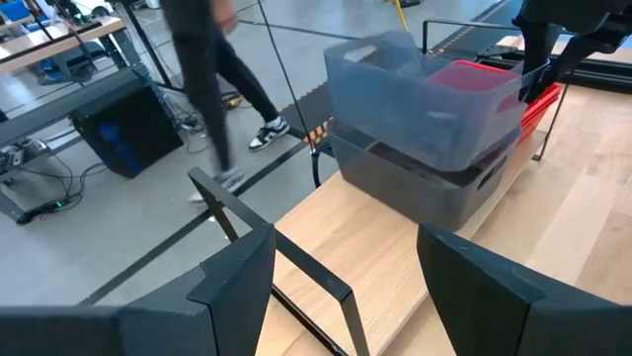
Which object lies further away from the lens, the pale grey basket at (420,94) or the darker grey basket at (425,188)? The darker grey basket.
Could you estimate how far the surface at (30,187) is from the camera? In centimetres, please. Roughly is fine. Around 250 centimetres.
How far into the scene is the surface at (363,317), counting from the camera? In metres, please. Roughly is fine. Around 0.32 metres.
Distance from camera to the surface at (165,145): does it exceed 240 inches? No.
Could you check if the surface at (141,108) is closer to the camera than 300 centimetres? Yes.
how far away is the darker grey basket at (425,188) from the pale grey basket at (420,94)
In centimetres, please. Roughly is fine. Around 10 centimetres.
